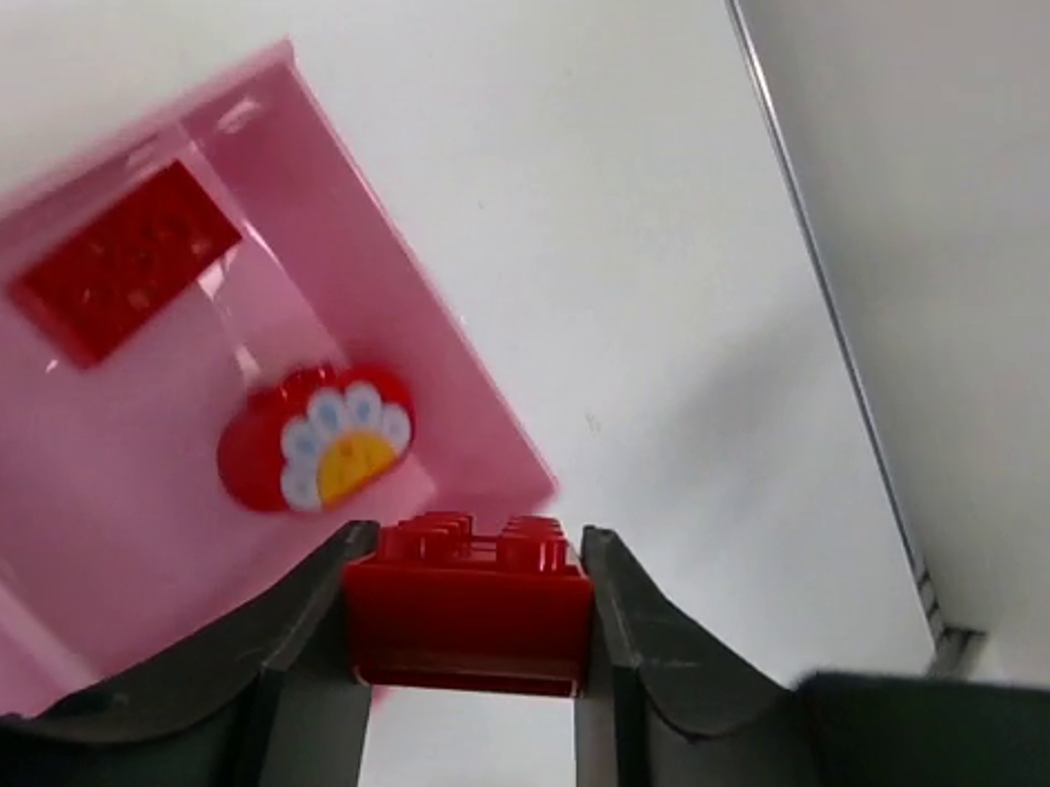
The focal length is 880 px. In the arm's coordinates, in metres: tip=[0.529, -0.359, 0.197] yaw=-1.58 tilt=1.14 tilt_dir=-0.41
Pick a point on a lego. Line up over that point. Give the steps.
Lego: pixel (454, 608)
Where the gripper would land: (133, 541)
Offset right in the image ≈ -0.019 m (as if seen from straight overhead; perspective puts the point's pixel right of the landing spot)
Offset up in the image ≈ -0.008 m
Image right, in the arm's axes = (cos(yaw), sin(yaw)) = (cos(-1.58), sin(-1.58)) = (-0.009, -1.000)
Image up, in the arm's axes = (-sin(yaw), cos(yaw)) = (1.000, -0.009)
Move = offset right · image right + offset up · image up = -0.019 · (-0.009, -1.000) + (-0.008) · (1.000, -0.009) = (-0.008, 0.019) m
Target = tip + move = (0.529, -0.359) + (-0.008, 0.019) = (0.521, -0.340) m
Length of the move = √((-0.008)² + 0.019²) = 0.021 m
Lined up to begin with (within 0.02 m)? 0.021 ≥ 0.02, so no
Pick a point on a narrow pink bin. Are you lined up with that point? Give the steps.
Narrow pink bin: pixel (14, 523)
Where the gripper would land: (133, 541)
Offset right in the image ≈ -0.034 m
Offset up in the image ≈ 0.005 m
Image right, in the arm's axes = (cos(yaw), sin(yaw)) = (cos(-1.58), sin(-1.58)) = (-0.009, -1.000)
Image up, in the arm's axes = (-sin(yaw), cos(yaw)) = (1.000, -0.009)
Move = offset right · image right + offset up · image up = -0.034 · (-0.009, -1.000) + 0.005 · (1.000, -0.009) = (0.005, 0.034) m
Target = tip + move = (0.529, -0.359) + (0.005, 0.034) = (0.534, -0.325) m
Length of the move = √(0.005² + 0.034²) = 0.034 m
Lined up (within 0.02 m)? 0.034 ≥ 0.02, so no
